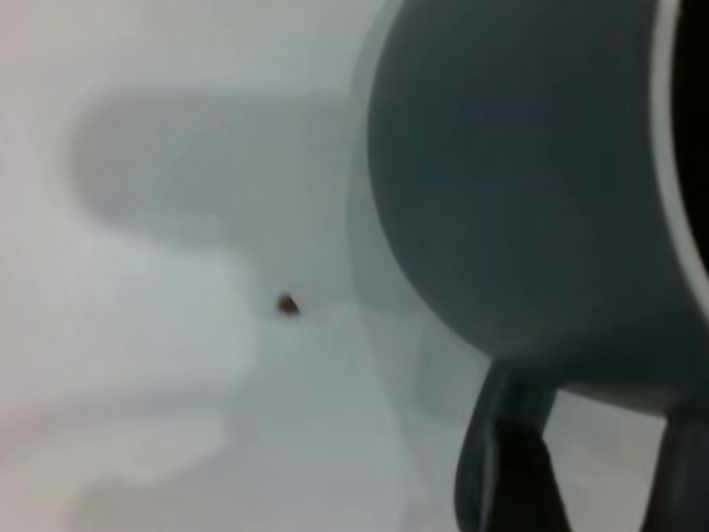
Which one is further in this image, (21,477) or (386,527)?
(386,527)

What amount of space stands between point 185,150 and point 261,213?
0.066 feet

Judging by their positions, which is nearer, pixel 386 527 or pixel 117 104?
pixel 117 104

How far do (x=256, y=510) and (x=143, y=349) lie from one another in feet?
0.143

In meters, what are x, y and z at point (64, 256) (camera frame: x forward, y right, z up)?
(0.156, -0.057, 0.002)

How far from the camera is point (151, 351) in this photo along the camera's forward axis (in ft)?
0.533

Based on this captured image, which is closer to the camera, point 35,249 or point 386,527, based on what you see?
point 35,249

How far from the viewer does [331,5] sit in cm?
16.6

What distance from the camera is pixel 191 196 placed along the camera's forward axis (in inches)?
6.36

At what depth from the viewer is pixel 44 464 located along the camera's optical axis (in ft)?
0.522

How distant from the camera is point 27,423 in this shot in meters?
0.158

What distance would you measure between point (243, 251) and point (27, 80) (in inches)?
2.07

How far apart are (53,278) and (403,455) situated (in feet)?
0.280

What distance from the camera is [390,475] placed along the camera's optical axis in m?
0.180

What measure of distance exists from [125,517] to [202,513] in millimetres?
16

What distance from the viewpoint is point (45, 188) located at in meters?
0.154

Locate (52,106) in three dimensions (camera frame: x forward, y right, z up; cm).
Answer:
(15.3, -5.8, 3.1)

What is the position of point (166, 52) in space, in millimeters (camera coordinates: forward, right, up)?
(157, -37, 43)

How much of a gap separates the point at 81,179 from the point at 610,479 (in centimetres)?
14.3

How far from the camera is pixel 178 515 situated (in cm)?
16.7

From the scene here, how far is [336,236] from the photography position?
0.171 m
